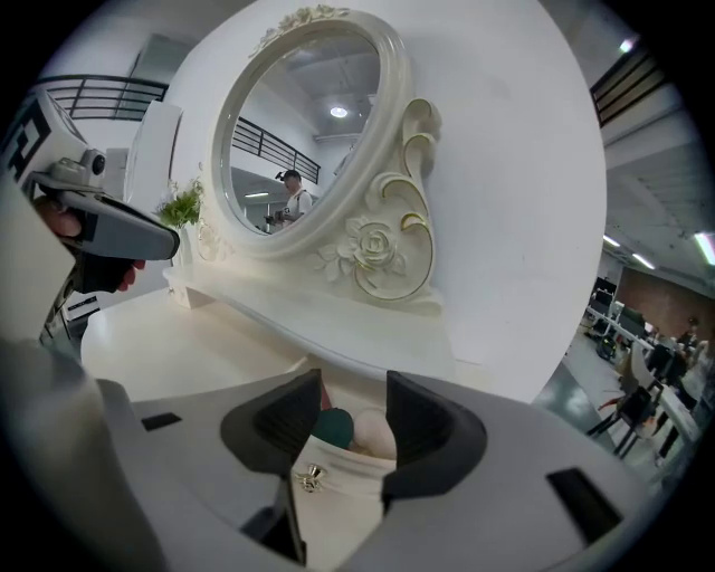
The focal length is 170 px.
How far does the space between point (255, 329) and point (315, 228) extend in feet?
0.795

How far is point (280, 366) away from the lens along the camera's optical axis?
0.239m

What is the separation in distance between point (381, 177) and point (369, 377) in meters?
0.248

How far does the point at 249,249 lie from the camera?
1.090 ft

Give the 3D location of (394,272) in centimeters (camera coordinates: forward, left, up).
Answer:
(24.0, -5.9, 2.4)

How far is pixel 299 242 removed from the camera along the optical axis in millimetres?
278

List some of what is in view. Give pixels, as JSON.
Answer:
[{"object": "vanity drawer", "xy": [335, 502]}]

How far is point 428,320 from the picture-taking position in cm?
24.1

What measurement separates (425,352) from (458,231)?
16.7cm

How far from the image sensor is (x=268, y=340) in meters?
0.294

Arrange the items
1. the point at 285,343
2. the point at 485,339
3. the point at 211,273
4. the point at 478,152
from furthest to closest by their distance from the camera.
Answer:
the point at 211,273
the point at 285,343
the point at 485,339
the point at 478,152

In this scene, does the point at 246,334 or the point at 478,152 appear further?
the point at 246,334

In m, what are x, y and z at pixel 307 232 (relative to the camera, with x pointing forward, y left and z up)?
(0.267, 0.078, 0.092)

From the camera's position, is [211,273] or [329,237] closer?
[329,237]

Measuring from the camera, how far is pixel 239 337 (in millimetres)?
285

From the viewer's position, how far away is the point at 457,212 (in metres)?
0.198

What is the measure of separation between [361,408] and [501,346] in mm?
255

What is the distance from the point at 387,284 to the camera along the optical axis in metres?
0.251
